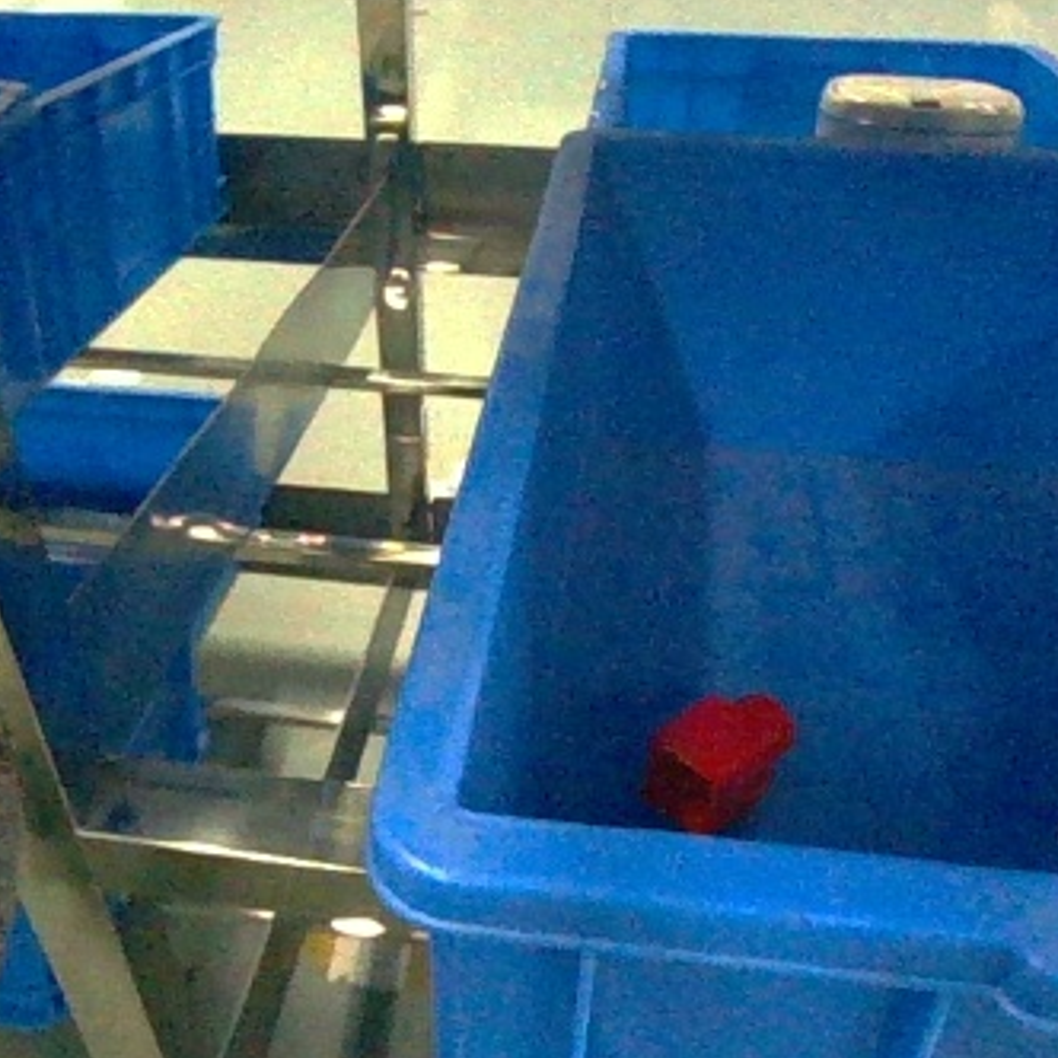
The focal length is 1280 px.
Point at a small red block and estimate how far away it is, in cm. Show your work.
Location: (718, 750)
Opposite edges: (664, 812), (776, 700)
Span in the image = sqrt((776 - 664)**2 + (812 - 700)**2) = 158 px
Physical span ~ 6.0 cm
Distance from the camera = focal length * physical span / span in the image = 1280 * 6.0 / 158 = 48.6 cm
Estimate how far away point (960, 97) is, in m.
0.856
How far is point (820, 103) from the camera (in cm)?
89.0
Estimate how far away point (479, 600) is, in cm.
30.5
